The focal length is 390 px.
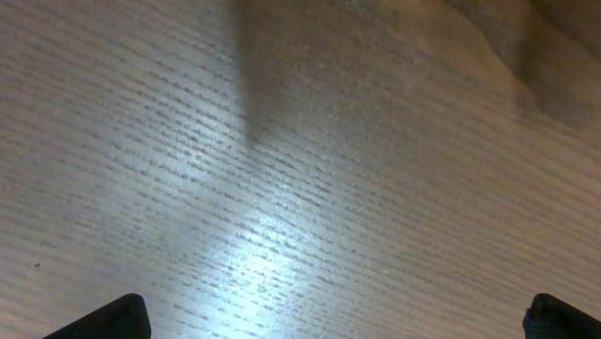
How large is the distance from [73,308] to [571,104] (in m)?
0.214

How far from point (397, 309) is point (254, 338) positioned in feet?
0.215

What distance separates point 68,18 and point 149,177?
0.056m

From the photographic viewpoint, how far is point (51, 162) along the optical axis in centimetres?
14.9

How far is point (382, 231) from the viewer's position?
0.503ft

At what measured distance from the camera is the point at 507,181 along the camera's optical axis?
0.142m

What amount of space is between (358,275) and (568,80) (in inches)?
4.19

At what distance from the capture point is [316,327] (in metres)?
0.173

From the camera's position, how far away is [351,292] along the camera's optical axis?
16.5 centimetres

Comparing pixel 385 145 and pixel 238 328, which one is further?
pixel 238 328

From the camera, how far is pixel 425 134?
0.137 meters

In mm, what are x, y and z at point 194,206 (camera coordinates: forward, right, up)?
(153, -40, -14)

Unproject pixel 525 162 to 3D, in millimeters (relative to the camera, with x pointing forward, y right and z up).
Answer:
(139, 84, 2)

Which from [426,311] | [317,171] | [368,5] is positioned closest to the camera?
[368,5]

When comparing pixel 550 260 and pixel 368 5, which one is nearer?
pixel 368 5

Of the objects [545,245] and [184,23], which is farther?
[545,245]

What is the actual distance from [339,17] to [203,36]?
0.044 metres

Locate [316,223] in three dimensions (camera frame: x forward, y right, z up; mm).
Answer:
(153, 6, -21)

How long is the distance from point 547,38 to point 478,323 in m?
0.122

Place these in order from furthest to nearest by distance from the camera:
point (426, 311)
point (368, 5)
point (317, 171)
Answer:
point (426, 311) > point (317, 171) > point (368, 5)

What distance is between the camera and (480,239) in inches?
5.99

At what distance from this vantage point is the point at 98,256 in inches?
6.46

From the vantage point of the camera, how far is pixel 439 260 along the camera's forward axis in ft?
0.516
